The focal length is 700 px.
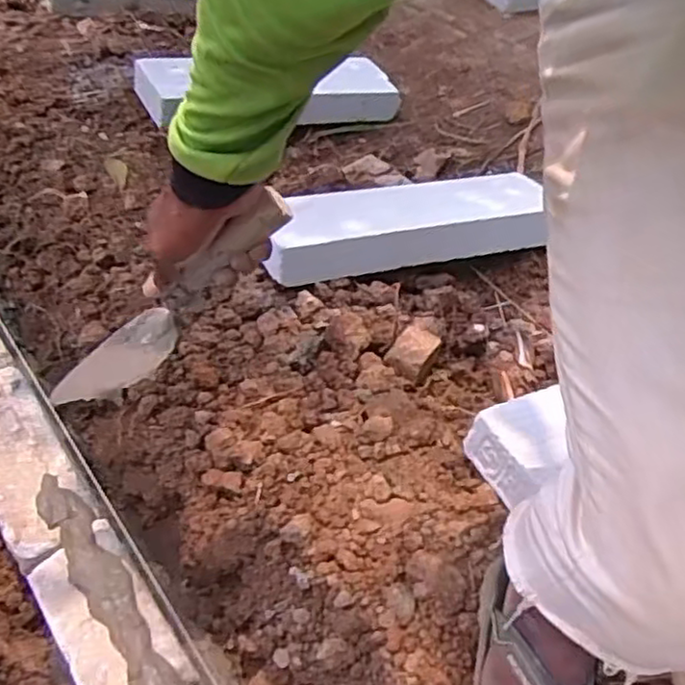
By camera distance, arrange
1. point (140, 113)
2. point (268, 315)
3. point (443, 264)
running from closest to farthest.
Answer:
point (268, 315) → point (443, 264) → point (140, 113)

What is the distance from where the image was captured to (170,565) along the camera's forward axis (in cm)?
93.3

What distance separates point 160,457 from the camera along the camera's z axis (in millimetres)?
947

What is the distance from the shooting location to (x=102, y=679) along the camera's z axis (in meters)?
0.68

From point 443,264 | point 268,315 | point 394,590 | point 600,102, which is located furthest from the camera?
point 443,264

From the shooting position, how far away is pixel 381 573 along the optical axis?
79.8 cm

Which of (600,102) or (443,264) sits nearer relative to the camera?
(600,102)

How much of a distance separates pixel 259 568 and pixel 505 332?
0.62 metres

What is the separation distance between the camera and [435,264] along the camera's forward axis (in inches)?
50.05

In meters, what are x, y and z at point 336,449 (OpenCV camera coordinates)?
(-0.008, 0.139, 0.902)

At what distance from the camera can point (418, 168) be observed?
1.58m

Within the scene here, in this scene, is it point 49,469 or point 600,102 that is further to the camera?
point 49,469

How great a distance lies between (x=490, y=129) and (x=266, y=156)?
1.31 meters

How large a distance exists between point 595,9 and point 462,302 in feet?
2.90

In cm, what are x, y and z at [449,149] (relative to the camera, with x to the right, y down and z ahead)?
(24.7, -44.5, 160.9)

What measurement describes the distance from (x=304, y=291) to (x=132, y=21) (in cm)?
134.3

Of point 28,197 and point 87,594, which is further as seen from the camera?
point 28,197

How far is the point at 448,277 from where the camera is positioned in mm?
1279

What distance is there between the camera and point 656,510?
340mm

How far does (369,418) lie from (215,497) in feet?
0.74

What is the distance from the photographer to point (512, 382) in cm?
115.1

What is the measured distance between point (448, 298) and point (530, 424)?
0.37 metres

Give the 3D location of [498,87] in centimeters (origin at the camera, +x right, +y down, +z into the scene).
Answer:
(41.2, -67.4, 184.1)
